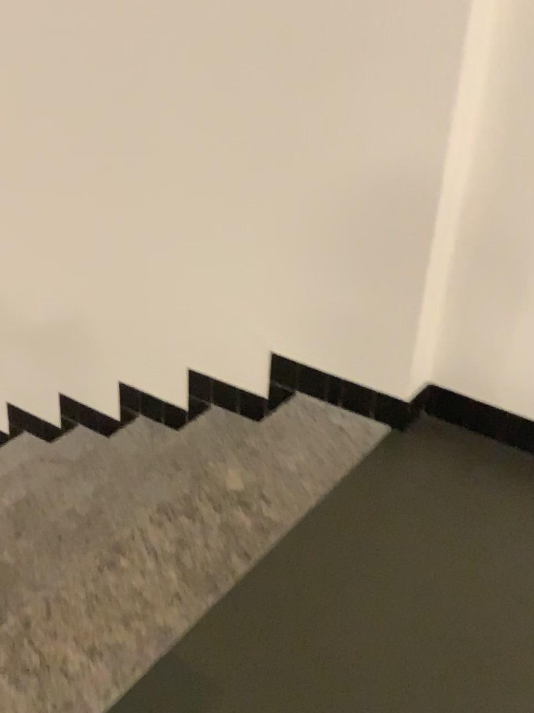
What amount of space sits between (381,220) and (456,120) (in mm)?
293

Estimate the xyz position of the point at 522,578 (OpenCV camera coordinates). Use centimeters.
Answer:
(55, 48, 194)

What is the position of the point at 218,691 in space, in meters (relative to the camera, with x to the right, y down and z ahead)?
(-0.09, 0.62, 1.64)

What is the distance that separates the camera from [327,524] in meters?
2.06

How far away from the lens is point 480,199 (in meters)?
2.20

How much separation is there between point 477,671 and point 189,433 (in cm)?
109

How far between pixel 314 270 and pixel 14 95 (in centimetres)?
116

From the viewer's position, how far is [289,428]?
95.3 inches

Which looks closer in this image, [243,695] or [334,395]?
[243,695]

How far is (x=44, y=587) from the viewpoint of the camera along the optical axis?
1.91 metres

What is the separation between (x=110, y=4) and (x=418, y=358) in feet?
4.20

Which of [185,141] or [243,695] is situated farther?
[185,141]

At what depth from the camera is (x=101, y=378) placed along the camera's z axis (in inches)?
121

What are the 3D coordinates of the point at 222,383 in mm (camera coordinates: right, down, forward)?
(-137, 83, 2755)

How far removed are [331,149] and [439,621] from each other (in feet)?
3.75

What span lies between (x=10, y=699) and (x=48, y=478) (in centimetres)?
118

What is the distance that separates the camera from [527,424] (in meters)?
2.35

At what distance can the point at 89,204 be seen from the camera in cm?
278

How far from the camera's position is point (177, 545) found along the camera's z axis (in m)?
1.97

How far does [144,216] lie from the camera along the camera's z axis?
267cm
